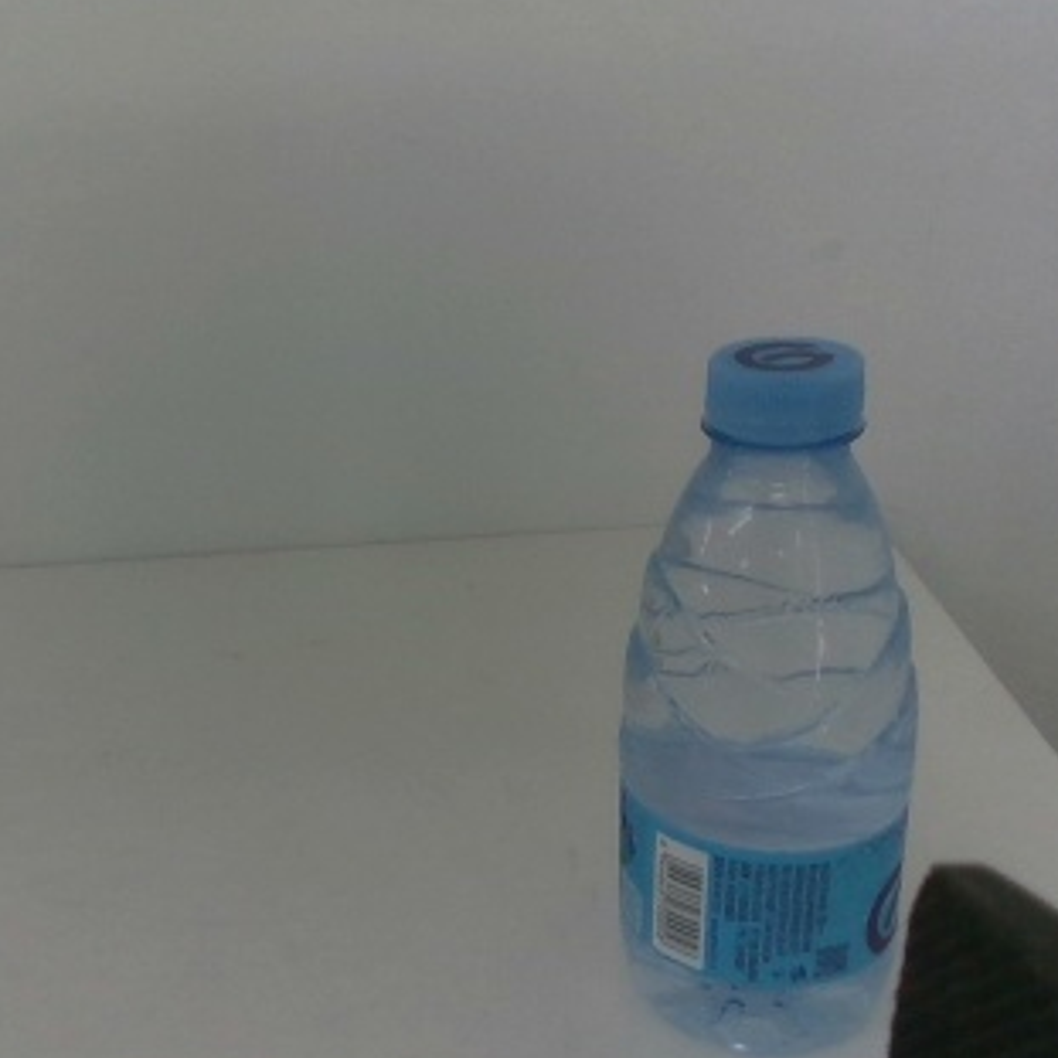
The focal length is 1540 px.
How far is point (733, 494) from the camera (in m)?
0.328
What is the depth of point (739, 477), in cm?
32.6
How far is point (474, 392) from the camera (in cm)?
63.1
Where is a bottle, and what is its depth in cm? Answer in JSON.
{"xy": [767, 722], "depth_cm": 33.5}
